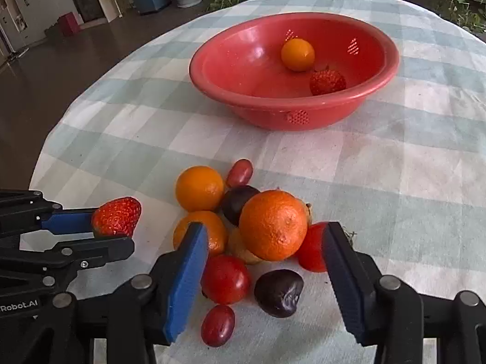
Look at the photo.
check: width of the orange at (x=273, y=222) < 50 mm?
Yes.
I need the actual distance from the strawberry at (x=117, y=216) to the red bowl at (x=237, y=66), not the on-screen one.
209 mm.
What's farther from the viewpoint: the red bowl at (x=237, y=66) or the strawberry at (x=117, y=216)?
The red bowl.
